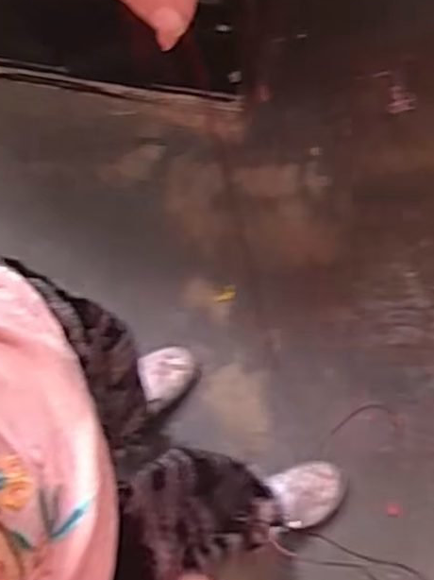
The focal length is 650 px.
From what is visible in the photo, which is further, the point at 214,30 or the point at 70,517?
the point at 214,30

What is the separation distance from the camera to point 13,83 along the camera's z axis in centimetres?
136.2

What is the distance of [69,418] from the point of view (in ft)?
1.458

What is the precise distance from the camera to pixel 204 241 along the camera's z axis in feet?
4.311

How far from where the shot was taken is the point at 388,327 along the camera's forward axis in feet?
4.103

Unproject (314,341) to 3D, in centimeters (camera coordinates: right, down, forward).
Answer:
(18.3, 8.7, 124.0)

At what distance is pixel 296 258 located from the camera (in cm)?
130.1

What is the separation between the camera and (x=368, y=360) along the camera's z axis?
4.065 ft

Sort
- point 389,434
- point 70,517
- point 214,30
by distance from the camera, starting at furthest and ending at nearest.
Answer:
point 389,434 → point 214,30 → point 70,517

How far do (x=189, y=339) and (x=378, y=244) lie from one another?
41.2 centimetres

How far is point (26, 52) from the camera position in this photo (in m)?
1.198

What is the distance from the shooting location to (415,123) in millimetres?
1304

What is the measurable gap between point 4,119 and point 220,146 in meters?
0.456

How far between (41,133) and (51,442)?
1056 mm

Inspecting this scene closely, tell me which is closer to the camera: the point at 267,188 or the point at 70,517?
the point at 70,517

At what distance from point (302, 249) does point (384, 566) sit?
1.824 feet

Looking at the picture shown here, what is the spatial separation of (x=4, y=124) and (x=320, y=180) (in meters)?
0.665

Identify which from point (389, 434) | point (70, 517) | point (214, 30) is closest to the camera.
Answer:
point (70, 517)

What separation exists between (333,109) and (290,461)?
0.686 metres

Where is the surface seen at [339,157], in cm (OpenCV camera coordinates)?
(25.6, -27.7, 132.6)

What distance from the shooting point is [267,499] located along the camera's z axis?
1118 mm

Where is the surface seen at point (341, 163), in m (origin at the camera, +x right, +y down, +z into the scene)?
(0.259, -0.263, 1.326)

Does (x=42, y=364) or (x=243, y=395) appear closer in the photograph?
(x=42, y=364)
